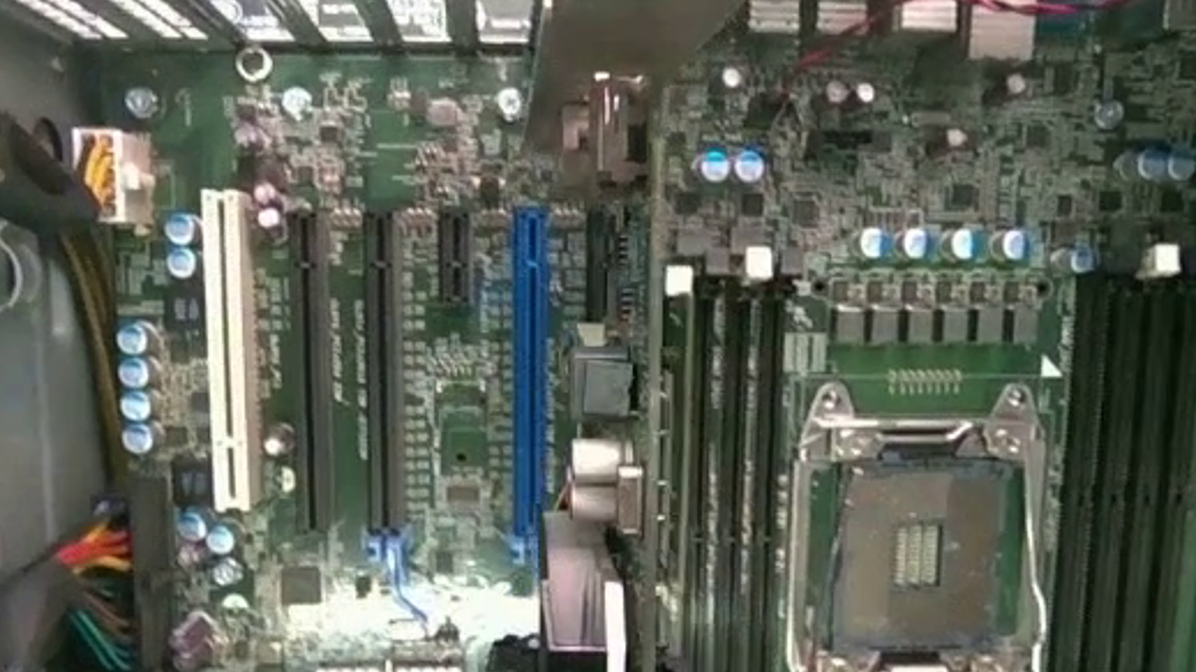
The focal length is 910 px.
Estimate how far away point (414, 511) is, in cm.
26.2
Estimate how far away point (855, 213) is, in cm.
25.7
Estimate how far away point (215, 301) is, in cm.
24.1
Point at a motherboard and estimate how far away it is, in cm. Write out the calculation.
Pixel: (887, 292)
Edge pixels: (125, 443), (1190, 443)
Span in the image = 1190 − 125 = 1065 px
Actual span ≈ 30.7 cm
Distance from the camera = focal length × actual span ÷ span in the image = 910 × 30.7 ÷ 1065 = 26.2 cm
